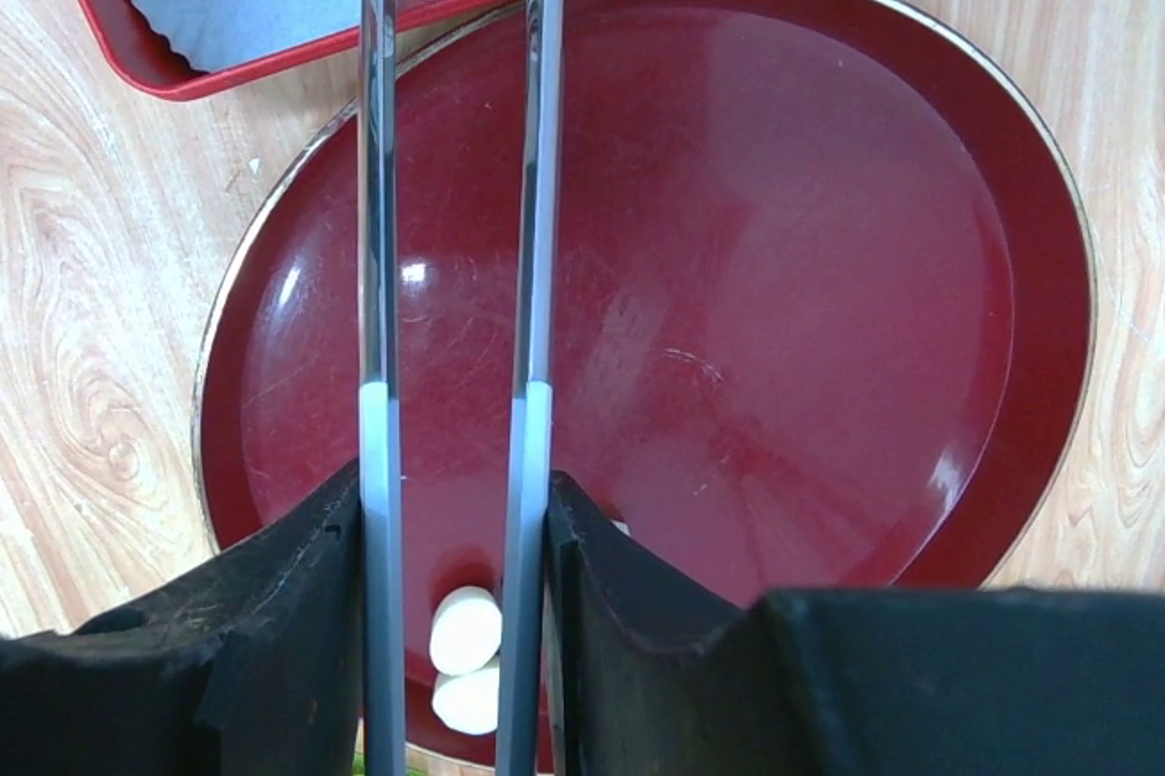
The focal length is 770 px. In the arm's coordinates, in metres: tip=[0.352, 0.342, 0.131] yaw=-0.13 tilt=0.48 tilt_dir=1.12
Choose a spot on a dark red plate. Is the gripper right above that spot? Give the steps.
Dark red plate: at (825, 281)
Where the gripper would land: (418, 304)
Gap right in the image ≈ 0.139 m
Gap up in the image ≈ 0.001 m
Image right, in the arm's axes = (cos(yaw), sin(yaw)) = (cos(-0.13), sin(-0.13)) = (0.992, -0.130)
Image up, in the arm's axes = (-sin(yaw), cos(yaw)) = (0.130, 0.992)
Move = gap right × image right + gap up × image up = 0.139 × (0.992, -0.130) + 0.001 × (0.130, 0.992) = (0.138, -0.017) m
New position = tip + move = (0.352, 0.342) + (0.138, -0.017) = (0.490, 0.325) m
Length of the move = √(0.138² + (-0.017)²) = 0.139 m
Lined up (within 0.02 m)? 0.139 ≥ 0.02, so no
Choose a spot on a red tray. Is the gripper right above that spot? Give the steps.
Red tray: at (145, 75)
Where the gripper would land: (418, 304)
Gap right in the image ≈ -0.059 m
Gap up in the image ≈ 0.071 m
Image right, in the arm's axes = (cos(yaw), sin(yaw)) = (cos(-0.13), sin(-0.13)) = (0.992, -0.130)
Image up, in the arm's axes = (-sin(yaw), cos(yaw)) = (0.130, 0.992)
Move = gap right × image right + gap up × image up = -0.059 × (0.992, -0.130) + 0.071 × (0.130, 0.992) = (-0.049, 0.078) m
New position = tip + move = (0.352, 0.342) + (-0.049, 0.078) = (0.303, 0.420) m
Length of the move = √((-0.049)² + 0.078²) = 0.092 m
Lined up (within 0.02 m)? 0.092 ≥ 0.02, so no
